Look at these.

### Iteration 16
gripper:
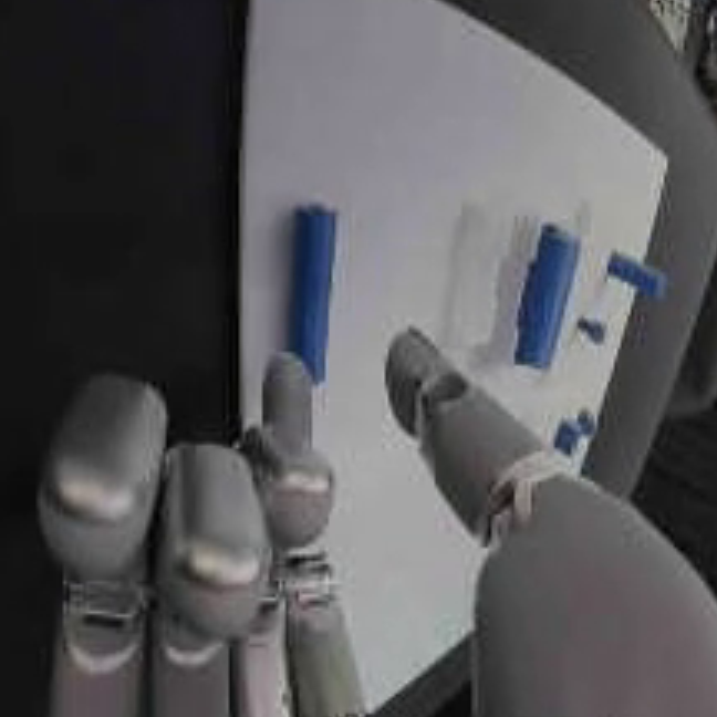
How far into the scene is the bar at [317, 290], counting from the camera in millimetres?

The distance from the camera to the bar at [317, 290] comes out to 147 millimetres.


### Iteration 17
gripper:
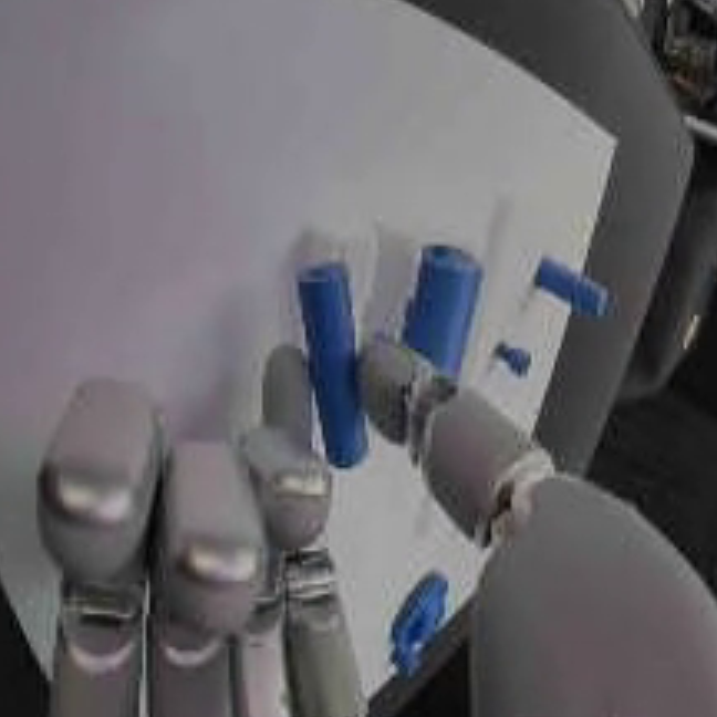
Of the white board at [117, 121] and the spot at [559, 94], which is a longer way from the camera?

Comparing how far the white board at [117, 121] and the spot at [559, 94] are from the camera, the farther is the spot at [559, 94].

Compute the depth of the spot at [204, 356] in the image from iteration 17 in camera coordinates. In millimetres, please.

The depth of the spot at [204, 356] in the image from iteration 17 is 131 millimetres.

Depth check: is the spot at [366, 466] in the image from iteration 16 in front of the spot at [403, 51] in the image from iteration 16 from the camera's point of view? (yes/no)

No.


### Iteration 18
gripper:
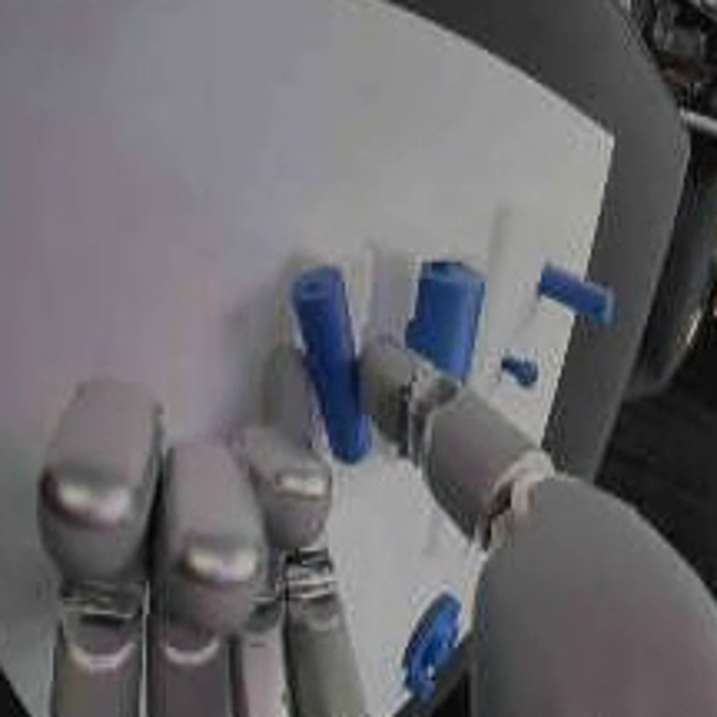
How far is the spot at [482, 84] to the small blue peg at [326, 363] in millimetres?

Going straight from the spot at [482, 84] to the small blue peg at [326, 363] covers 112 millimetres.

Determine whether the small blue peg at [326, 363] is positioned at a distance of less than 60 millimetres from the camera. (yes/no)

No.

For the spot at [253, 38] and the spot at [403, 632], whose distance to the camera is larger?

In terms of distance to the camera, between the spot at [253, 38] and the spot at [403, 632] the larger belongs to the spot at [403, 632].

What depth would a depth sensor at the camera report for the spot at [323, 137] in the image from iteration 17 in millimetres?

The spot at [323, 137] in the image from iteration 17 appears at a camera distance of 133 millimetres.

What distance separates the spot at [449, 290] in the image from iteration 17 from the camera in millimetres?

The camera sees the spot at [449, 290] in the image from iteration 17 at a depth of 158 millimetres.

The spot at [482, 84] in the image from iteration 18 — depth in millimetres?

In camera coordinates, the spot at [482, 84] in the image from iteration 18 has a depth of 166 millimetres.

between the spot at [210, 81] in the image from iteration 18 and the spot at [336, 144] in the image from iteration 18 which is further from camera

Seen from the camera, of the spot at [210, 81] in the image from iteration 18 and the spot at [336, 144] in the image from iteration 18 the further one is the spot at [336, 144] in the image from iteration 18.

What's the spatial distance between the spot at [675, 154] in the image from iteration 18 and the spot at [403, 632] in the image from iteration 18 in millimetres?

The distance of the spot at [675, 154] in the image from iteration 18 from the spot at [403, 632] in the image from iteration 18 is about 539 millimetres.

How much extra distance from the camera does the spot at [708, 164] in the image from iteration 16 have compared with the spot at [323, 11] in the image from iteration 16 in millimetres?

Seen from the camera, the spot at [708, 164] in the image from iteration 16 lies further off than the spot at [323, 11] in the image from iteration 16 by about 294 millimetres.

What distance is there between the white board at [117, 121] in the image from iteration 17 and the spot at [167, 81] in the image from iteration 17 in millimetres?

The distance separating the white board at [117, 121] in the image from iteration 17 and the spot at [167, 81] in the image from iteration 17 is roughly 14 millimetres.

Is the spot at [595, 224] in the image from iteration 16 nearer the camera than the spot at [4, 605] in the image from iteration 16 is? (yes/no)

No.

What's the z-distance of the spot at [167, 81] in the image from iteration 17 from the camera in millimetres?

The estimated depth of the spot at [167, 81] in the image from iteration 17 from the camera is 98 millimetres.

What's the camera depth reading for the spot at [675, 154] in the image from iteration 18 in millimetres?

The distance between the lens and the spot at [675, 154] in the image from iteration 18 is 457 millimetres.

